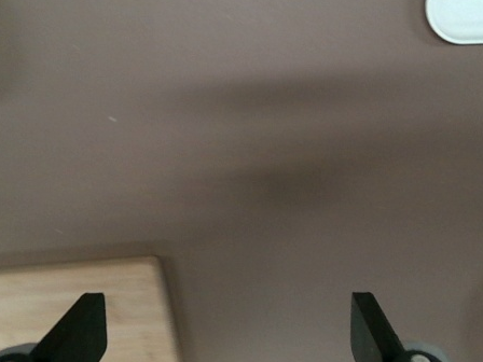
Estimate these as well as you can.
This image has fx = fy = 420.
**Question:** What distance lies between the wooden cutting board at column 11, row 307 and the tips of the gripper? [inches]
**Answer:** around 15.7in

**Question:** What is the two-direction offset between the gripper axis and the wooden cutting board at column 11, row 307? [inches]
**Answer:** left by 10.1in; down by 5.5in

